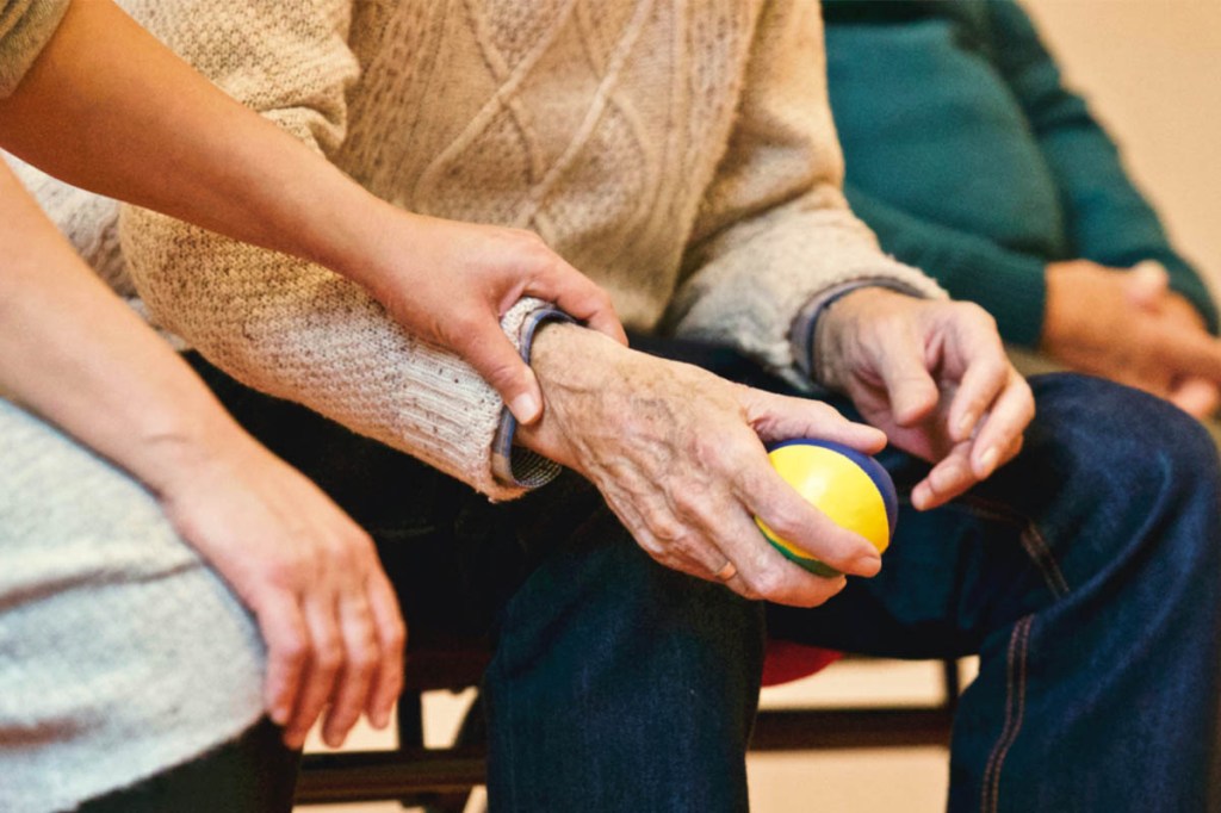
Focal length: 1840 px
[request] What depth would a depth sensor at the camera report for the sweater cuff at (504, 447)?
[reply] roughly 85.8 cm
